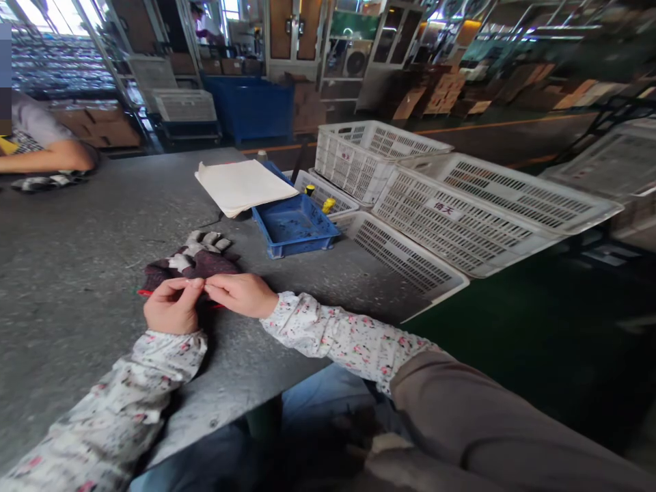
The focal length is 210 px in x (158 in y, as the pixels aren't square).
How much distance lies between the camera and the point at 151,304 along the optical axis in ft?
0.767

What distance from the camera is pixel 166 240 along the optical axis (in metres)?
0.409

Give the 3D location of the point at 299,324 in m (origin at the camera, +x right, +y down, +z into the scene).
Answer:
(-0.040, 0.137, 0.277)

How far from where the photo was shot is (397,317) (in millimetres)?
382

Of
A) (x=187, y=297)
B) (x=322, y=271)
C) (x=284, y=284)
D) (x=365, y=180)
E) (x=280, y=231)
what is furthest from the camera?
(x=365, y=180)

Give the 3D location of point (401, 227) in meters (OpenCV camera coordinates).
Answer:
(0.314, -0.111, 1.023)

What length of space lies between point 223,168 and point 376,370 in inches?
24.95

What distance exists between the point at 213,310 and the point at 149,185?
1.785 feet

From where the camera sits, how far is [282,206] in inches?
20.53

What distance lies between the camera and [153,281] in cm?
31.5

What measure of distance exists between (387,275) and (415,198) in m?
0.614

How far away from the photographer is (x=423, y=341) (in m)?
0.296

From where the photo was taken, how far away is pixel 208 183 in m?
0.477

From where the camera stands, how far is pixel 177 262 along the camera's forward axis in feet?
1.099

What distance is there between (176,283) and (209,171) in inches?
16.77

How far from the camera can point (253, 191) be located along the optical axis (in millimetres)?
468

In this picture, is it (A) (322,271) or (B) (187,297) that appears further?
(A) (322,271)

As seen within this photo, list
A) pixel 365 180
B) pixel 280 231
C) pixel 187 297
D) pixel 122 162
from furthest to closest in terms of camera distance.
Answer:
pixel 365 180, pixel 122 162, pixel 280 231, pixel 187 297

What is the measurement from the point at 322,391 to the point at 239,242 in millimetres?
411

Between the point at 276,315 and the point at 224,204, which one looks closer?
the point at 276,315

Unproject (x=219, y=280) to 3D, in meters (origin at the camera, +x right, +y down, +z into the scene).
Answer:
(-0.147, 0.062, 0.267)

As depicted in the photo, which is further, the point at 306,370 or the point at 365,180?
the point at 365,180

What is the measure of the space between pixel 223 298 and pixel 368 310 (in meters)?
0.241
